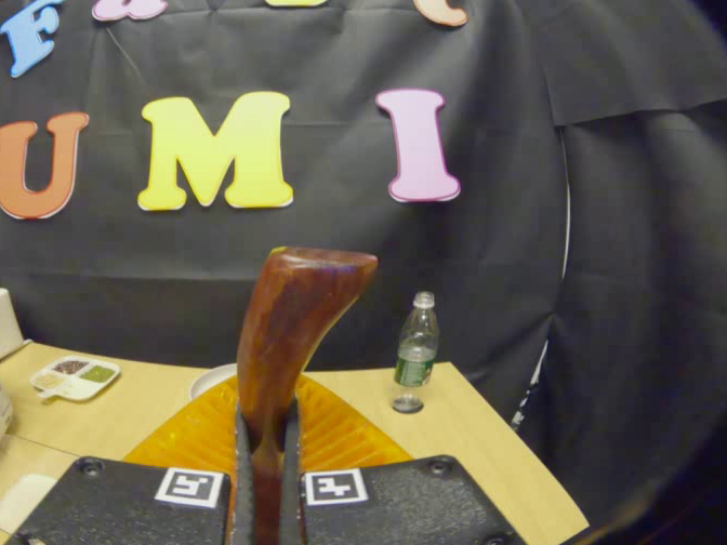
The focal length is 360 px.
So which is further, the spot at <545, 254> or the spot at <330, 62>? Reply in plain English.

Given the spot at <545, 254> and the spot at <330, 62>, the farther one from the lens is the spot at <545, 254>.

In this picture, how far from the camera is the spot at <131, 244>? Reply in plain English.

In camera coordinates, the spot at <131, 244> has a depth of 64.8 centimetres.

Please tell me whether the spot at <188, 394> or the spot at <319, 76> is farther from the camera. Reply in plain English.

Of the spot at <188, 394> and the spot at <319, 76>, the more remote from the camera is the spot at <319, 76>.

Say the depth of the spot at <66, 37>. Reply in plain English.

From the viewpoint of this photo, the spot at <66, 37> is 45.4 centimetres away.

